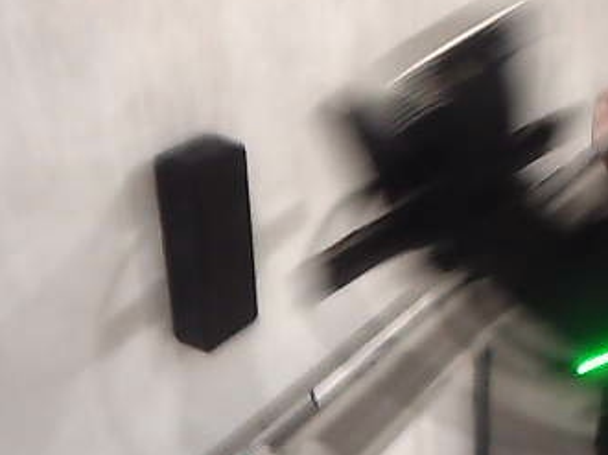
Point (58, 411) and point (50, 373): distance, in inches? 1.0 in
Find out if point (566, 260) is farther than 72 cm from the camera nope
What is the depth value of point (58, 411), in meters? 0.458 m
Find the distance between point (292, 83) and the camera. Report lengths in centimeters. 52.0 cm
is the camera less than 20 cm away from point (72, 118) nope
